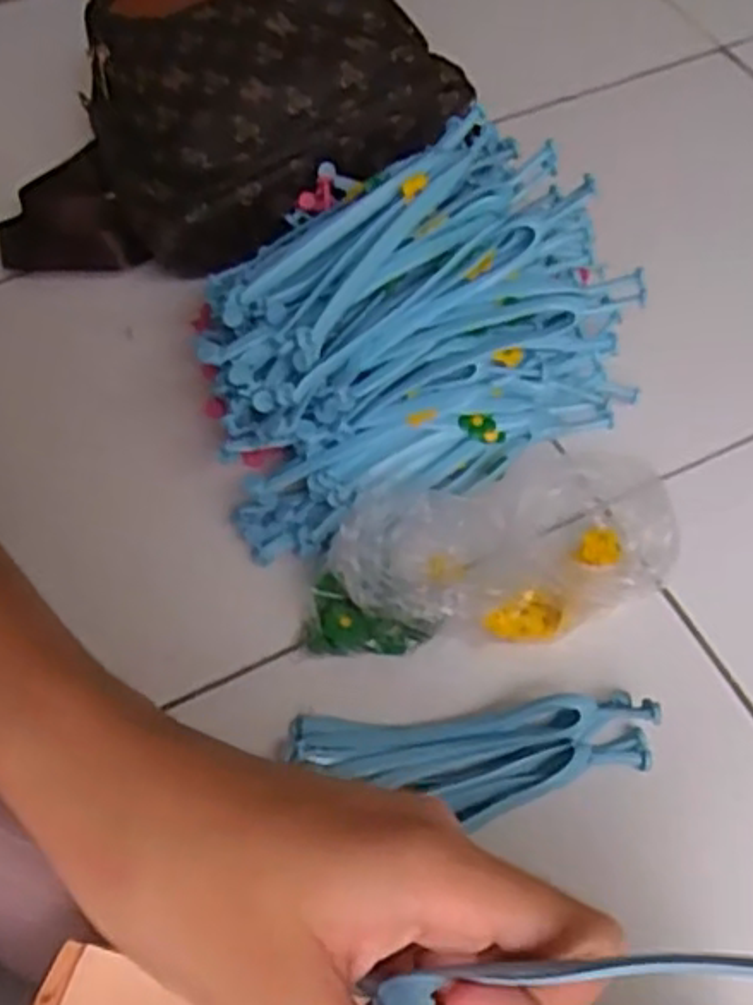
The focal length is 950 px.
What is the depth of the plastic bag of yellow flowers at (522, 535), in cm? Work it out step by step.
Endpoints: (347, 596), (672, 504)
True size ≈ 20.6 cm
Size in the image = sqrt((672 - 347)^2 + (596 - 504)^2) = 338 px
Distance from the camera = focal length * true size / size in the image = 950 * 20.6 / 338 = 57.9 cm
